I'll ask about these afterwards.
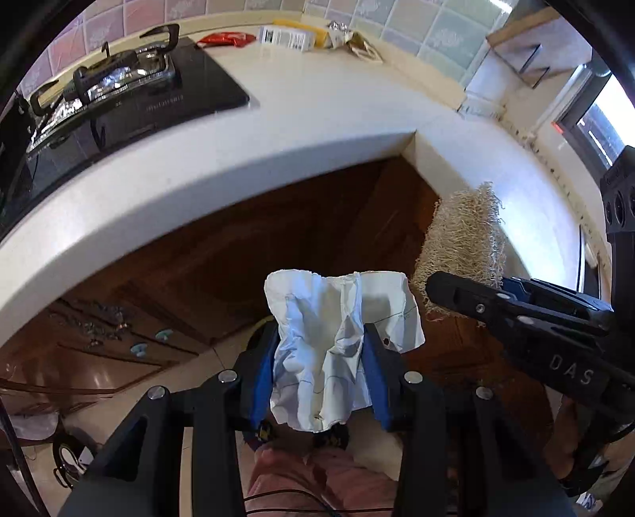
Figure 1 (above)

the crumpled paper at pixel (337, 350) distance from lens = 10.9 cm
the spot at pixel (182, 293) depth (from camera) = 30.6 cm
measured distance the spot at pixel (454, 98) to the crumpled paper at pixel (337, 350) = 43.1 cm
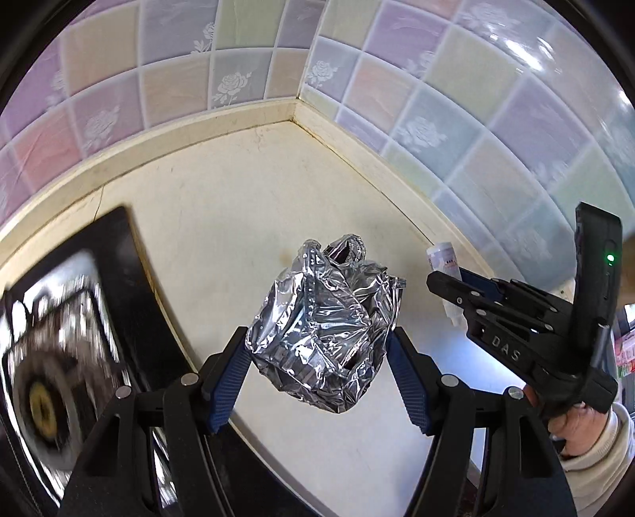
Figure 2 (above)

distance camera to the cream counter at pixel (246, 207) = 26.3 cm
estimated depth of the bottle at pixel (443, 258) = 17.9 cm
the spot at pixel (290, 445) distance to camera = 16.3 cm
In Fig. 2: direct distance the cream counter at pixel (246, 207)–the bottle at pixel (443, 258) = 20.9 cm
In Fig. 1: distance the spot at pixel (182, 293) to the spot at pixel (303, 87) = 30.4 cm
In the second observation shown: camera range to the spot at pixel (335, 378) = 9.8 cm
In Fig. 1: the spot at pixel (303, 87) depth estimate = 21.3 cm
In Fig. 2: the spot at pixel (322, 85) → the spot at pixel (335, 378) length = 39.8 cm
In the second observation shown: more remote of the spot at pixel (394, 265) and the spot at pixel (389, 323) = the spot at pixel (394, 265)
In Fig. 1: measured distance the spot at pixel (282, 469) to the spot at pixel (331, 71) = 82.0 cm
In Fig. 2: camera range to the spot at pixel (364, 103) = 28.2 cm
